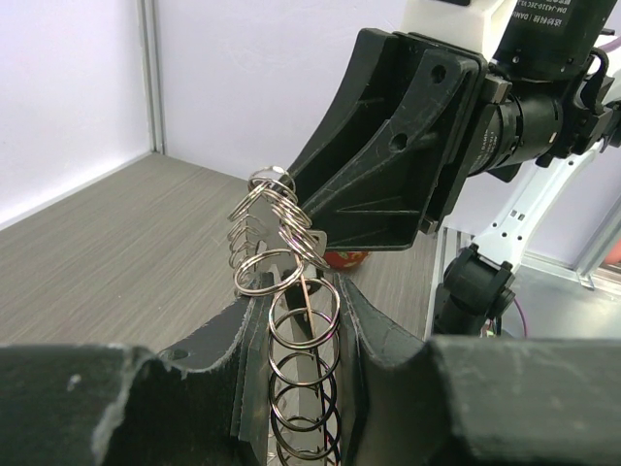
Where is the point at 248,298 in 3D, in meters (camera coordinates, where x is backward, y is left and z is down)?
(-0.113, 0.018, 0.019)

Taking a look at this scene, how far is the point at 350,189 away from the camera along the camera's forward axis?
18.2cm

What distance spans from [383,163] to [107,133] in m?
0.818

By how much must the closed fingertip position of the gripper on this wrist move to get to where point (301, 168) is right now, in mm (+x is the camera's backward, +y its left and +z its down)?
(-50, 2, -53)

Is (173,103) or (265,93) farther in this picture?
(173,103)

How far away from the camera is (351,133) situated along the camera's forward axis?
20.2 cm

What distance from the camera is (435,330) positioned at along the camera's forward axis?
0.579 metres

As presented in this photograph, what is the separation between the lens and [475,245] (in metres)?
0.506

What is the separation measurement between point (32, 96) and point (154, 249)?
1.093 ft

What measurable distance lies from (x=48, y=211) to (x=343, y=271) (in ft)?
1.782

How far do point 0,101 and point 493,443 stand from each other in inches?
31.26

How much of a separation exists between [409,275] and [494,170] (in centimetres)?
43.8

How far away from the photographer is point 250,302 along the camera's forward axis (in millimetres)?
109

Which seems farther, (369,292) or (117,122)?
(117,122)

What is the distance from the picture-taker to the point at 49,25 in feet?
2.080

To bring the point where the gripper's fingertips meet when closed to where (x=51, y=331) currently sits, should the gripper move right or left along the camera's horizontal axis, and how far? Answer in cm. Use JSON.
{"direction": "left", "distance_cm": 33.0}

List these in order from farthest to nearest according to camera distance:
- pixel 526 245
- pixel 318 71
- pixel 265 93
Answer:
pixel 265 93 > pixel 318 71 > pixel 526 245

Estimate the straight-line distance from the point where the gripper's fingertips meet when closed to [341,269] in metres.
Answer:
0.526

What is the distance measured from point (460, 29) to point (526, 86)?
0.086m

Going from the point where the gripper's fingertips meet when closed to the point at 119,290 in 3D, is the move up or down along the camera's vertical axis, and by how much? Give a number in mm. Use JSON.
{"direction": "down", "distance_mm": 64}

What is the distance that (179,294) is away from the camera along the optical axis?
22.33 inches

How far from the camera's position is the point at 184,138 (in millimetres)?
939

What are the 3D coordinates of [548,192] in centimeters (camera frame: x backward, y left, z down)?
(-47.0, -29.6, -5.3)

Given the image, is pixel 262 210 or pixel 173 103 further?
pixel 173 103

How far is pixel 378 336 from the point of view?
0.275ft

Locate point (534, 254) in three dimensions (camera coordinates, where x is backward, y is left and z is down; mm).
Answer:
(-790, -466, 42)

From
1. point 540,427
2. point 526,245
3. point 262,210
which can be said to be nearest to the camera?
point 540,427
